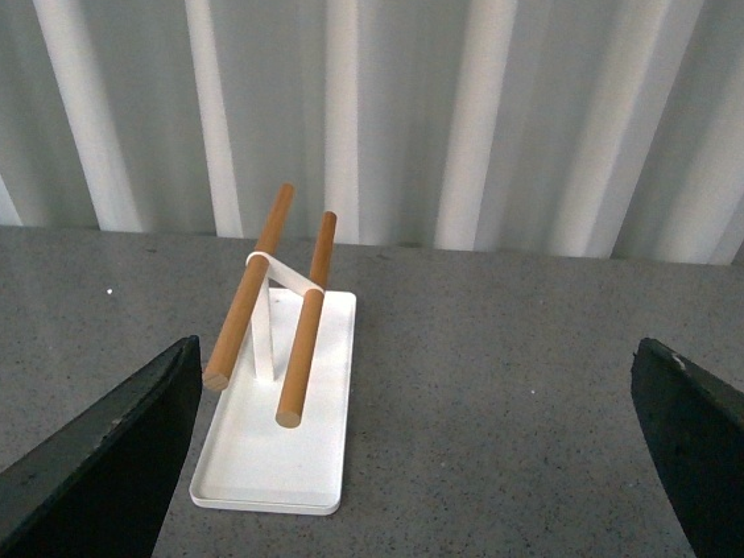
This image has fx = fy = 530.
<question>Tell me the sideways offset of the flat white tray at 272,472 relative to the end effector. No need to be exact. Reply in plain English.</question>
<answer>The left/right displacement of the flat white tray at 272,472 relative to the tool tip is 8 cm left.</answer>
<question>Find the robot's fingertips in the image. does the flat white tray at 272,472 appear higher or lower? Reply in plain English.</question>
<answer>The flat white tray at 272,472 is lower in the image.</answer>
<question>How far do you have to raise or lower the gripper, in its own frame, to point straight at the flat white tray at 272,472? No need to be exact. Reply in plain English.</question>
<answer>In end-effector coordinates, the vertical delta from the gripper's pointing axis to the flat white tray at 272,472 is 27 cm down.</answer>
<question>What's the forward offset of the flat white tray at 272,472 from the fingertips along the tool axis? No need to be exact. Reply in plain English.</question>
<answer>Projected onto the approach axis, the distance from the fingertips to the flat white tray at 272,472 comes to 18 cm.</answer>
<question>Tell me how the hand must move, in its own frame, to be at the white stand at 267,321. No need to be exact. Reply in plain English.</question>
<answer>Measured from the fingertips in the end effector's frame, the white stand at 267,321 lies 9 cm left, 20 cm down and 27 cm forward.</answer>
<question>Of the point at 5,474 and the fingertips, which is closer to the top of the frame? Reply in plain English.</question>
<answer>The fingertips are nearer the top of the frame than the point at 5,474.</answer>
